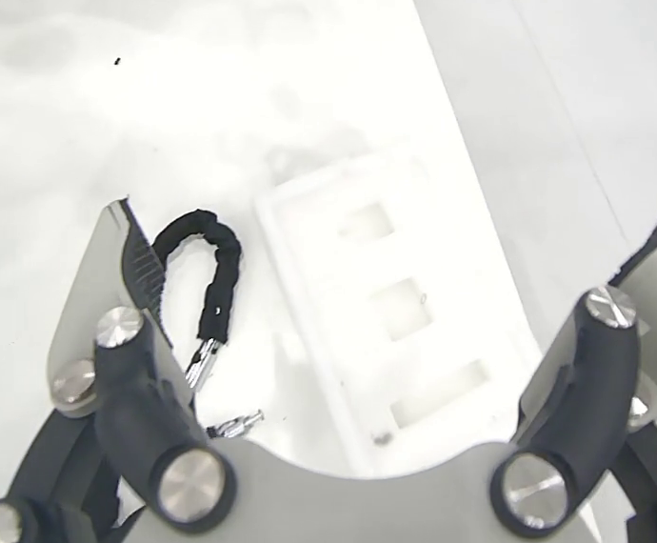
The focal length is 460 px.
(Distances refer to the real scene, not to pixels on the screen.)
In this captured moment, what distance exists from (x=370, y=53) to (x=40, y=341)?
18.54 inches

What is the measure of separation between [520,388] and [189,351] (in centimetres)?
31.6

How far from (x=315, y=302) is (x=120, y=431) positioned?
383 millimetres

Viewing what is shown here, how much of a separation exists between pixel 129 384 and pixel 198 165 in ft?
1.498

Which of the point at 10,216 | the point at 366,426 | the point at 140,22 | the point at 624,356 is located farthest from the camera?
the point at 140,22

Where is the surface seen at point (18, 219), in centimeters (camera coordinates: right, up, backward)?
(-31.3, 5.3, -48.2)

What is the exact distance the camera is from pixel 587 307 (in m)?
0.081

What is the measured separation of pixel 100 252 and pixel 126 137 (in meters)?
0.458

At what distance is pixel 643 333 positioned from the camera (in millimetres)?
80

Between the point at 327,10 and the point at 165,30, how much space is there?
0.207m

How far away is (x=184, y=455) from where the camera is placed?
0.070m

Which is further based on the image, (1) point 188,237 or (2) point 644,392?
(1) point 188,237

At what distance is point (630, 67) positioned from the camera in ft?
4.325

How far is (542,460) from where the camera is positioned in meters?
0.065

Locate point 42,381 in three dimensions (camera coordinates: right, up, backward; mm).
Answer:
(-256, -96, -453)

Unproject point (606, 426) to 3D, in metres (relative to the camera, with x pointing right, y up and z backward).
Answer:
(0.042, -0.024, -0.069)

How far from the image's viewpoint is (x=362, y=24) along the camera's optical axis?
1.828 ft

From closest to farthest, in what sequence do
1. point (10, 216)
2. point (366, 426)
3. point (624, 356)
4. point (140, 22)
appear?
1. point (624, 356)
2. point (366, 426)
3. point (10, 216)
4. point (140, 22)

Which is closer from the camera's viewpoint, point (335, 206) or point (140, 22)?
point (335, 206)

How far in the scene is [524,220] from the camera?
1172mm

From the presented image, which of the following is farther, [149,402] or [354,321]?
[354,321]

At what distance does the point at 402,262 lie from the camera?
1.537 ft

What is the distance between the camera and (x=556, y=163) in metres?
1.220
